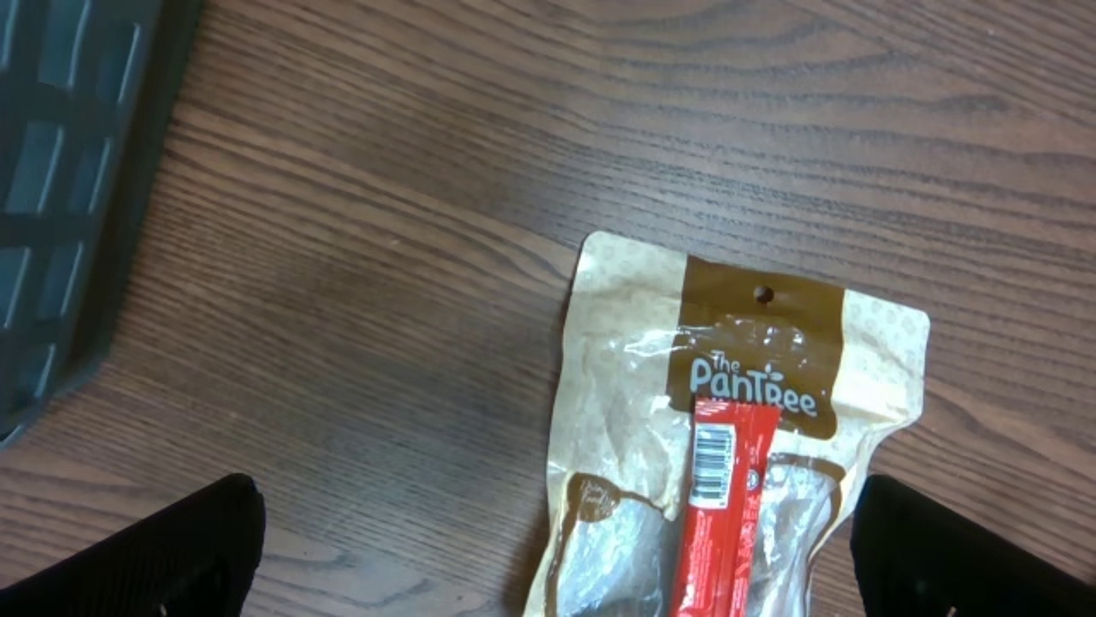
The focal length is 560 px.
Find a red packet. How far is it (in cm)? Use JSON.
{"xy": [732, 425], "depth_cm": 21.3}
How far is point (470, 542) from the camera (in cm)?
24.9
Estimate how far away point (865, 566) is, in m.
0.084
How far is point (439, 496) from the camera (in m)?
0.246
